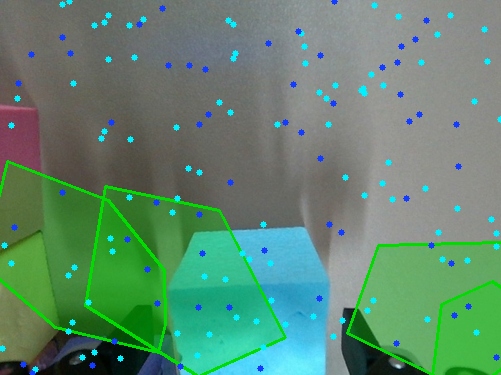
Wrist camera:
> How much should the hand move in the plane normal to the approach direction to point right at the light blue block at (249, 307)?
0.4 centimeters right, 2.9 centimeters up
